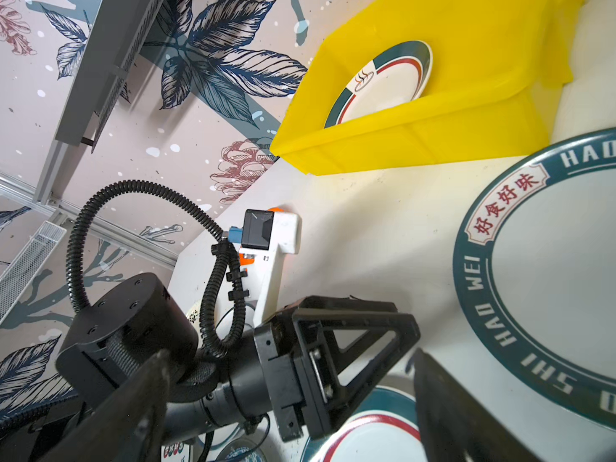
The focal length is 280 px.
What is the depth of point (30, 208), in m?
0.801
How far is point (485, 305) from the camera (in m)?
0.218
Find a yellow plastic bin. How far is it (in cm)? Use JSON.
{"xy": [493, 12], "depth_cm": 36.2}
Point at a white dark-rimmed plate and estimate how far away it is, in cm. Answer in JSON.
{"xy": [574, 261], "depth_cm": 19.9}
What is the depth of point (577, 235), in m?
0.204
